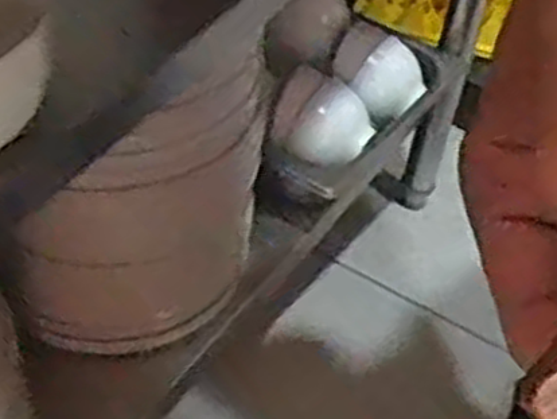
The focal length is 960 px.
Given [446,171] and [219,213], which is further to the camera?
[446,171]

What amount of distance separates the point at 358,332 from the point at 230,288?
25.8 cm

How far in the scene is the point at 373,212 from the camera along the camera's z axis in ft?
3.85

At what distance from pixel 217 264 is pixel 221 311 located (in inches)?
2.12

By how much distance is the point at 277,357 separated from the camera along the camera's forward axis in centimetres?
99.0

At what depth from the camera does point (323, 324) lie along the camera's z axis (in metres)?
1.03

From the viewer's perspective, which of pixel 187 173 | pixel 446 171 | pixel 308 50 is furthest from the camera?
pixel 446 171

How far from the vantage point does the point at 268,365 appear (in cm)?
97.9

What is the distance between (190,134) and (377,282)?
47.3 cm

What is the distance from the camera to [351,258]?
1.11 m

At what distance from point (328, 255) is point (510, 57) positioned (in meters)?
0.86

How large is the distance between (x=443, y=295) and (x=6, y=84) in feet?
2.38

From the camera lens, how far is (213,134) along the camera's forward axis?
667 millimetres

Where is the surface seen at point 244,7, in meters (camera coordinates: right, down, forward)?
(-0.020, -0.120, 0.567)

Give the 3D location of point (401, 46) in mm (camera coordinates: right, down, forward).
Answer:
(122, -163, 976)

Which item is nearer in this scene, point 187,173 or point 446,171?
point 187,173

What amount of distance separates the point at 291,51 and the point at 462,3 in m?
0.20

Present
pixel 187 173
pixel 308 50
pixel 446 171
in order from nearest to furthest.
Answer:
1. pixel 187 173
2. pixel 308 50
3. pixel 446 171

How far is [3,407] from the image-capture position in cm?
58.8

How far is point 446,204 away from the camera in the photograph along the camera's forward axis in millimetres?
1166

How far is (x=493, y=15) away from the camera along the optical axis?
108.9 centimetres

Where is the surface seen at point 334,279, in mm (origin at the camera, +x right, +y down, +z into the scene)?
(60, 77, 1069)
